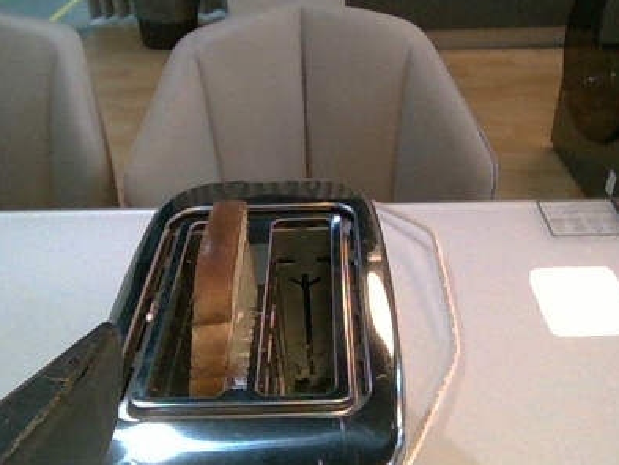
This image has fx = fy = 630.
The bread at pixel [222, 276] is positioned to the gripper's left.
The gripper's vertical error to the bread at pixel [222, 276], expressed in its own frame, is 11cm down.
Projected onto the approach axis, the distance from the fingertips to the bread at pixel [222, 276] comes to 17cm.
